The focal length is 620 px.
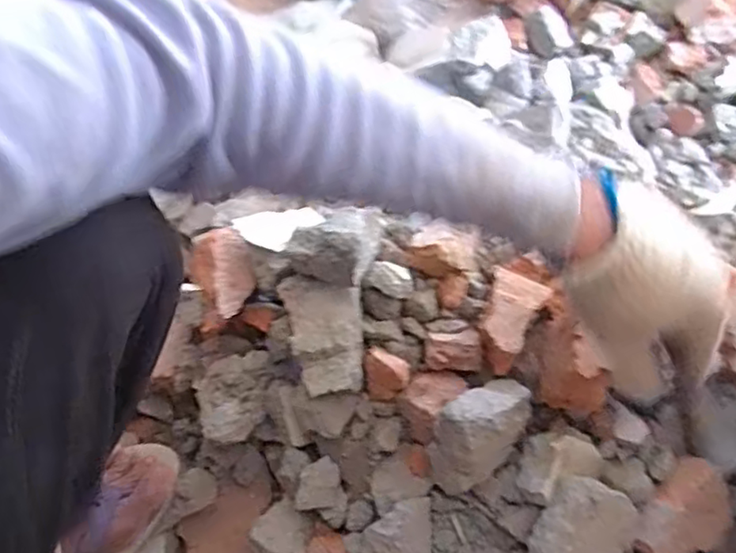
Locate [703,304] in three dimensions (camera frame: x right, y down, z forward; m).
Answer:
(0.189, 0.016, 0.350)

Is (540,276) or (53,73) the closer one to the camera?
(53,73)

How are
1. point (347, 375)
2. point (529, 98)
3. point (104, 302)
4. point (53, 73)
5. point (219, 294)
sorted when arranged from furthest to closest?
1. point (529, 98)
2. point (219, 294)
3. point (347, 375)
4. point (104, 302)
5. point (53, 73)

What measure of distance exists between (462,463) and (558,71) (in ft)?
1.42

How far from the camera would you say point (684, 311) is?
35.3 cm

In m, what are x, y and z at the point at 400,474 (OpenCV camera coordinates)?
(0.026, 0.160, 0.501)

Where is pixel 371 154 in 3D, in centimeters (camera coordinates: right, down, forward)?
(0.2, -5.7, 28.9)

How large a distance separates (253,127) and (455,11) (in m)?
0.56

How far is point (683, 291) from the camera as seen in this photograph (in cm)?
34.5

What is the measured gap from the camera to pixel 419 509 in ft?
1.58

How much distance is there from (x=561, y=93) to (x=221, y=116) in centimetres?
48.1

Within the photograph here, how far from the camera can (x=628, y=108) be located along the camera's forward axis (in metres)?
0.66

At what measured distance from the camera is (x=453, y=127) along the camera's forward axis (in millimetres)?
311

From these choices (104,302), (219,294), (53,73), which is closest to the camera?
(53,73)

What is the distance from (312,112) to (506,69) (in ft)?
1.44

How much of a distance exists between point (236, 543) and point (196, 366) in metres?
0.17

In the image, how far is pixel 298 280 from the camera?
0.51 meters

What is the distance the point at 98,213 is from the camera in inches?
10.12

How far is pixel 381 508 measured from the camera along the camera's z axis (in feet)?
1.60

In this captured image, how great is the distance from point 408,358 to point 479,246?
11.1 cm

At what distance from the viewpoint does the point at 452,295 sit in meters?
0.51

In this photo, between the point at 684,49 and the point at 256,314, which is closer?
the point at 256,314
